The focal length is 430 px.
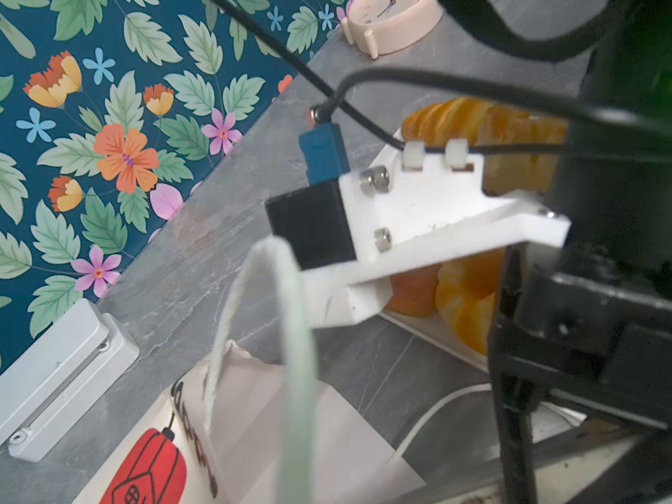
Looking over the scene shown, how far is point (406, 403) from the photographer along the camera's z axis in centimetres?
29.2

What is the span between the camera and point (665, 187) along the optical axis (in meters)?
0.092

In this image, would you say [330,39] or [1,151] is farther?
[330,39]

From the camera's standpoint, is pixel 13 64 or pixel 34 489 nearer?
pixel 34 489

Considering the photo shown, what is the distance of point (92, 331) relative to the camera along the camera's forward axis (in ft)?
1.318

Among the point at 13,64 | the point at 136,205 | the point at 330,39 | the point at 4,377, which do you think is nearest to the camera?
the point at 4,377

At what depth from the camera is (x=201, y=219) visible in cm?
54.0

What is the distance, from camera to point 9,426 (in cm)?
37.8

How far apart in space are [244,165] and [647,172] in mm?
526

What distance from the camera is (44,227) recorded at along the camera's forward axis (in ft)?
1.666

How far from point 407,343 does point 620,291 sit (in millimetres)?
245

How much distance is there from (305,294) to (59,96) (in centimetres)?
49.0

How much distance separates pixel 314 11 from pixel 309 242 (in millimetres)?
661

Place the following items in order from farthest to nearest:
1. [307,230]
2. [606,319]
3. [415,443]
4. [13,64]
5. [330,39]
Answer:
[330,39], [13,64], [415,443], [307,230], [606,319]

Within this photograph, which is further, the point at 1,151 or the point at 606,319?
the point at 1,151

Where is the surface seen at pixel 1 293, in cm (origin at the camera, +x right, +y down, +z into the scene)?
(-37.7, 4.7, 48.9)

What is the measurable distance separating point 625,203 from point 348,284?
0.077 meters

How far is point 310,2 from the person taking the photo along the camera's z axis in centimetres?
69.7

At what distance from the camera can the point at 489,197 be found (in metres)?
0.129

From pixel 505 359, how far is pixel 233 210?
1.488 ft

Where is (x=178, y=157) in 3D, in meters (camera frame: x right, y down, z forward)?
(-0.213, -0.115, 0.599)

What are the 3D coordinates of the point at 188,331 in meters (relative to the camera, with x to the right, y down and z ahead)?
(-0.150, 0.077, 0.430)

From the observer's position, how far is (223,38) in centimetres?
61.2
